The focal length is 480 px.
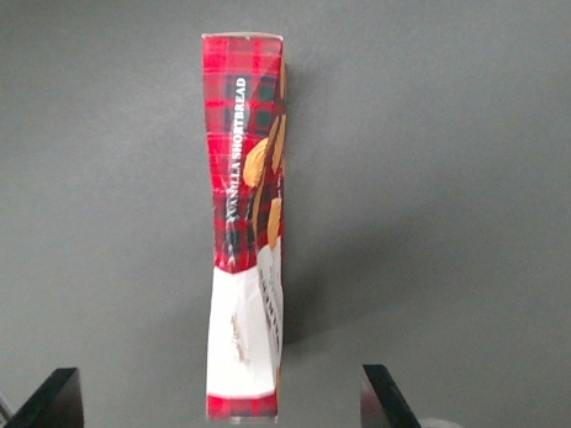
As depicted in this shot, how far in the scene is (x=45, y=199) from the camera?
13.46 inches

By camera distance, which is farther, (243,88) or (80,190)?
(80,190)

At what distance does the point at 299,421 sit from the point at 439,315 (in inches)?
5.39

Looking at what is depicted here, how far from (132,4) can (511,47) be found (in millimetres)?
263

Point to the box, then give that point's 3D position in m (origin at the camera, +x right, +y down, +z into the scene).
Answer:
[247, 222], at (-0.020, 0.005, 0.250)

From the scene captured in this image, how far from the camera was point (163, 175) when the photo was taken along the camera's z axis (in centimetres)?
34.3

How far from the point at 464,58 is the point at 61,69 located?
283mm

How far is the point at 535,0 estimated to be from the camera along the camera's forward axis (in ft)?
1.10

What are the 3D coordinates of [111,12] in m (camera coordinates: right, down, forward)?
(-0.121, -0.140, 0.325)

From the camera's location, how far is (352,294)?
363mm

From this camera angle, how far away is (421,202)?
0.35m

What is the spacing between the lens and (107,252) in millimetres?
350

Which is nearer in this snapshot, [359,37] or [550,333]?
[359,37]

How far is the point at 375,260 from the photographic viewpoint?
0.36 meters

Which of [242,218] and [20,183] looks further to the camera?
[20,183]

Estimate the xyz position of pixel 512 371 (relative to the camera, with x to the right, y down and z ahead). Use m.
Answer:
(0.173, 0.121, 0.375)

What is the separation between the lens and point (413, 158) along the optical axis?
349 millimetres

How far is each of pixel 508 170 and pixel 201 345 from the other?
26.0 centimetres
